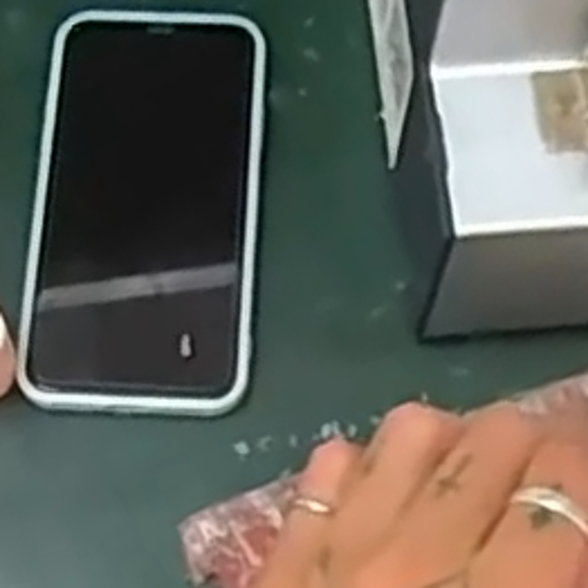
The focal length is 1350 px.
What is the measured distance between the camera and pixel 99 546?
411mm

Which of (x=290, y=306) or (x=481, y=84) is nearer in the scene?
(x=481, y=84)

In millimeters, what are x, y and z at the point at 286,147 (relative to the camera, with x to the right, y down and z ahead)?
(-3, -51, 467)

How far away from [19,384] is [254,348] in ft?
0.251

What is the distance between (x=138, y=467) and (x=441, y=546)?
0.433 ft

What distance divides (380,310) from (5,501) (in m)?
0.136

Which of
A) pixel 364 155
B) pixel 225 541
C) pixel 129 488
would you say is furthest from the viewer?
pixel 364 155

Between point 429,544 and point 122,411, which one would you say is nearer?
point 429,544

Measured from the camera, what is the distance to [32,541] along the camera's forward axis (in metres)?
0.413

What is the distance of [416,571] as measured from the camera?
1.033 ft

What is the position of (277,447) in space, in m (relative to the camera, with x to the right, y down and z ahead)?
(-0.005, 0.048, 0.426)

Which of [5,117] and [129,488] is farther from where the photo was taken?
[5,117]

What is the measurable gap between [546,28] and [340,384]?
5.09 inches

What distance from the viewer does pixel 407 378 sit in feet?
1.447

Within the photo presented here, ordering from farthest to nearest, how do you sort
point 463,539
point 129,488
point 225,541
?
point 129,488, point 225,541, point 463,539

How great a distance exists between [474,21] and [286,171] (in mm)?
102

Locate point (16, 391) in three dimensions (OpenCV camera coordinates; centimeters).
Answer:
(-8.9, 3.1, 42.9)

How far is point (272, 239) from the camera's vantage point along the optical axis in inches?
17.84

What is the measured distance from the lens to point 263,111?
46.9 cm

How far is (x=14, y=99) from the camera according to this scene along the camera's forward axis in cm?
47.7

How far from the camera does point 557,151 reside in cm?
38.0

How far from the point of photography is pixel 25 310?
43.5 cm

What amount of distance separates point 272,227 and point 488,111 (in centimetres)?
9.7
